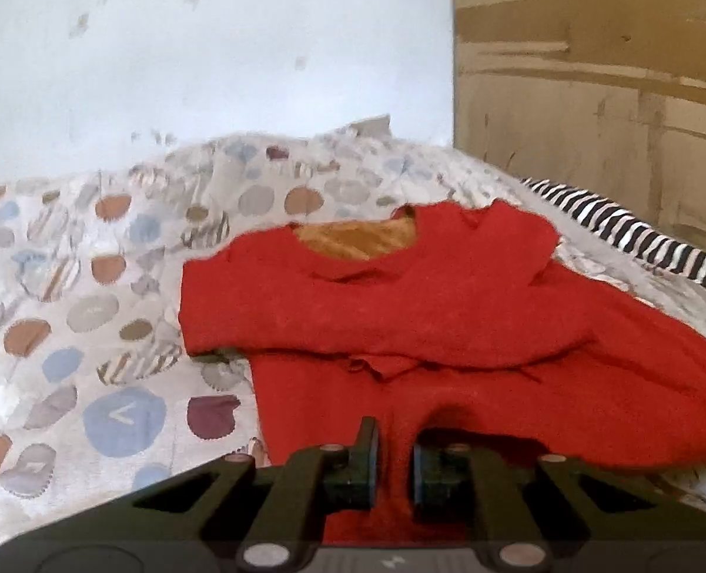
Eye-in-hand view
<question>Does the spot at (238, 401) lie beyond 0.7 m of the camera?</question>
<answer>No.</answer>
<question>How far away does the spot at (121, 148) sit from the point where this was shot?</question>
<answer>About 130.2 cm.</answer>
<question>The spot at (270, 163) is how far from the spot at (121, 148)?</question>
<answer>About 93.3 cm.</answer>
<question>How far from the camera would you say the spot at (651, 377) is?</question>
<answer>About 26.9 cm.</answer>
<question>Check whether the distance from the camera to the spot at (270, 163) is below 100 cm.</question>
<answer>Yes.</answer>
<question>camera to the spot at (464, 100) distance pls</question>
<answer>About 152.8 cm.</answer>
